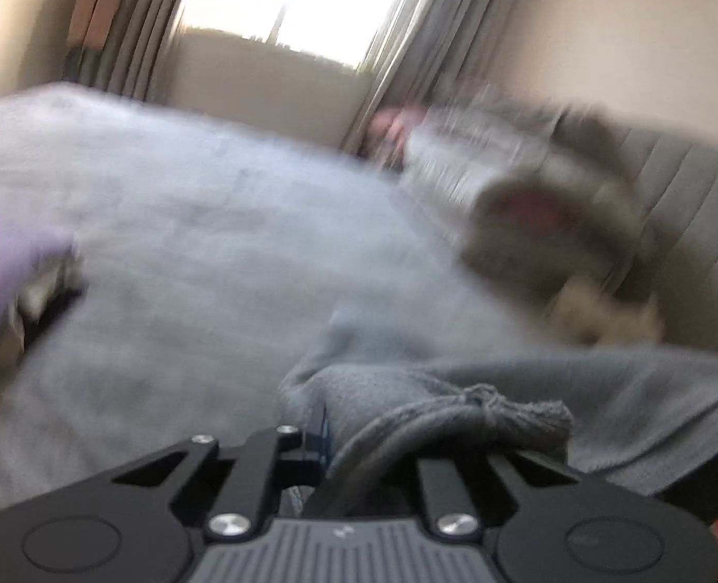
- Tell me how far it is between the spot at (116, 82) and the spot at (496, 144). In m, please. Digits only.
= 2.26
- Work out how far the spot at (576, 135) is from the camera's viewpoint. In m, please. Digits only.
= 0.76
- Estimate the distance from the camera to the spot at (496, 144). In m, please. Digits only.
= 0.87
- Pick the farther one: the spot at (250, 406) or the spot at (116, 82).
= spot at (116, 82)
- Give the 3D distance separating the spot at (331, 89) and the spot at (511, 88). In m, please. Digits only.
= 1.11
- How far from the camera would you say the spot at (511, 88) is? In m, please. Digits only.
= 1.96
